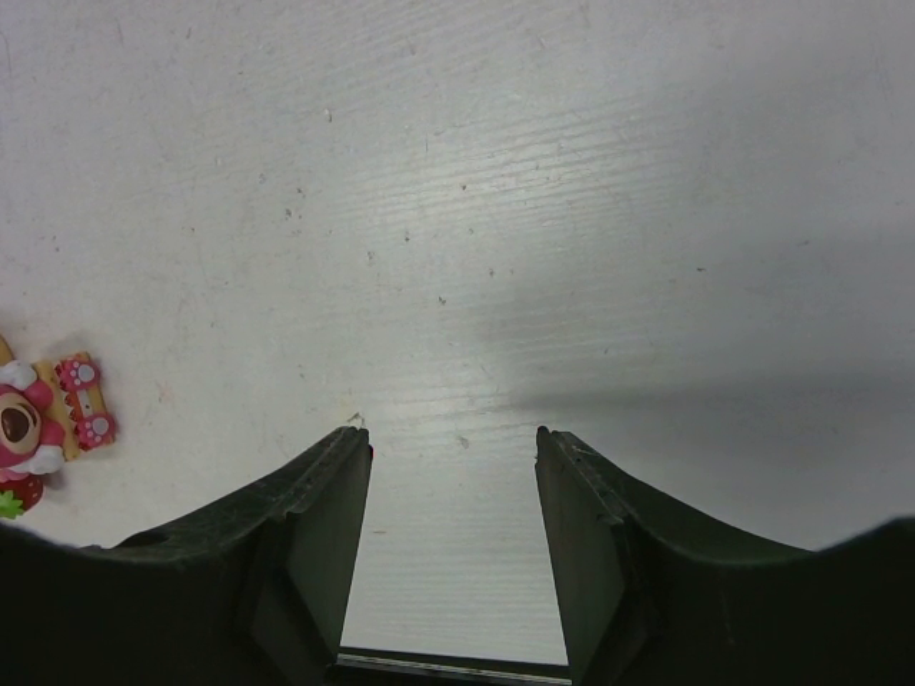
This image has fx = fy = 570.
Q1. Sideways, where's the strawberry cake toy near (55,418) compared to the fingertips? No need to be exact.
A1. Left: 18 cm.

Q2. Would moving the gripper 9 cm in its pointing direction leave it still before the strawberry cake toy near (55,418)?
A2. Nope.

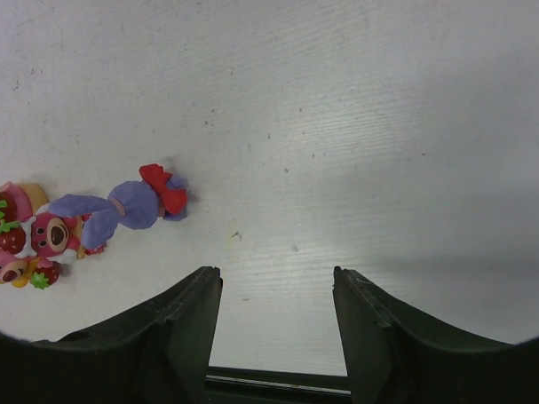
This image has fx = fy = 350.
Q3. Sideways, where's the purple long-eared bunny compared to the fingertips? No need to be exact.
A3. Left: 9 cm.

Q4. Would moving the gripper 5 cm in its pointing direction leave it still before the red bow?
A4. Yep.

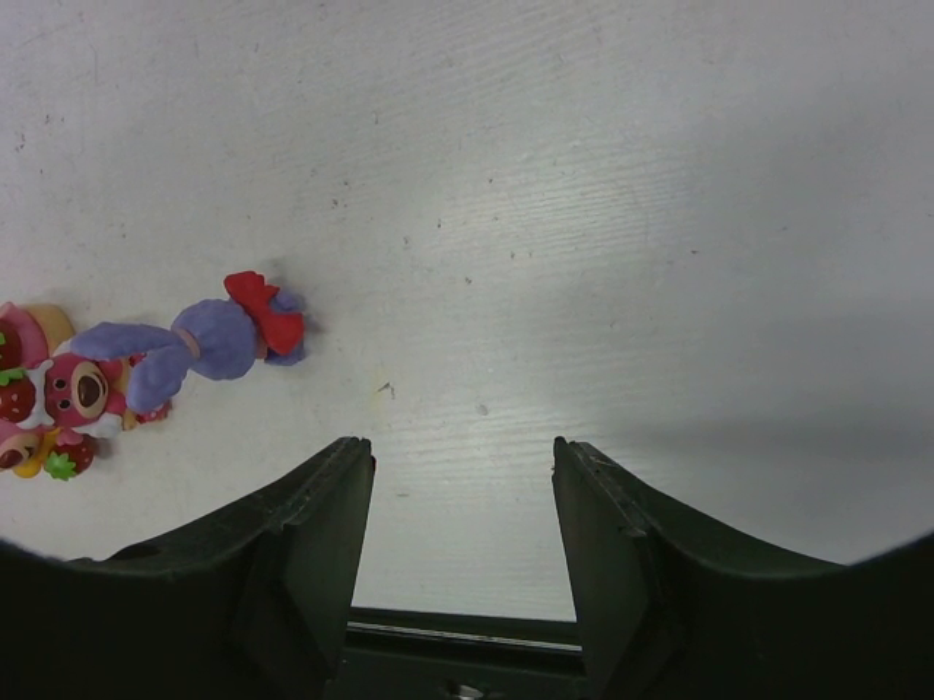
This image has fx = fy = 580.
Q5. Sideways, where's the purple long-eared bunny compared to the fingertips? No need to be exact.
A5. Left: 9 cm.

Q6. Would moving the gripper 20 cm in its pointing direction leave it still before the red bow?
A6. Nope.

